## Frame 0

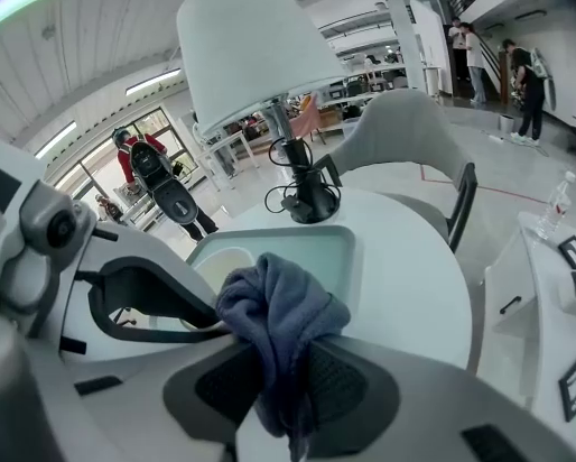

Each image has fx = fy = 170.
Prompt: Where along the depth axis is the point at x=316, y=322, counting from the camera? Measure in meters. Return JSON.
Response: {"answer_m": 0.092}

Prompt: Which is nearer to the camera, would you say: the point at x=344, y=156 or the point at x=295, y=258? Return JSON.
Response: {"answer": "point at x=295, y=258"}

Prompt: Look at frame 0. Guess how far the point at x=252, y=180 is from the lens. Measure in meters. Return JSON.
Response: {"answer_m": 2.922}

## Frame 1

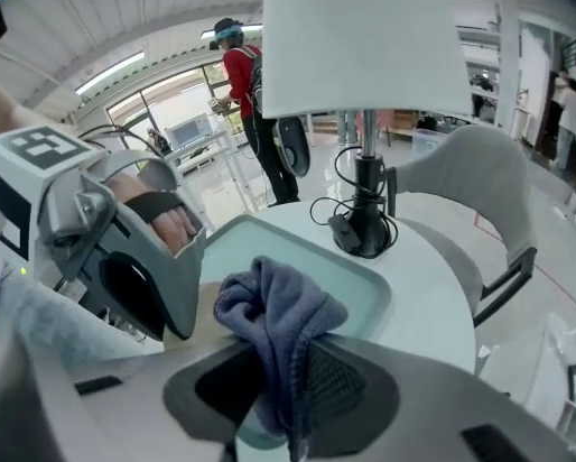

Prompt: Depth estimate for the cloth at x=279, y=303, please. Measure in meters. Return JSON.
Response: {"answer_m": 0.094}

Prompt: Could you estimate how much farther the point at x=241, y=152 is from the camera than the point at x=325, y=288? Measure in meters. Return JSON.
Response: {"answer_m": 3.505}

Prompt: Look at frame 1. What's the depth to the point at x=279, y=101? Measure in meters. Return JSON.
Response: {"answer_m": 0.118}

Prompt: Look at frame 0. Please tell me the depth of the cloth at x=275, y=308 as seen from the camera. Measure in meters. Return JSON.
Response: {"answer_m": 0.093}

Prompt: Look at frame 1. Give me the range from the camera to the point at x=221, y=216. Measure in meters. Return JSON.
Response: {"answer_m": 2.073}

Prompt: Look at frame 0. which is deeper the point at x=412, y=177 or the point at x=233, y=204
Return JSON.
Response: {"answer": "point at x=233, y=204"}

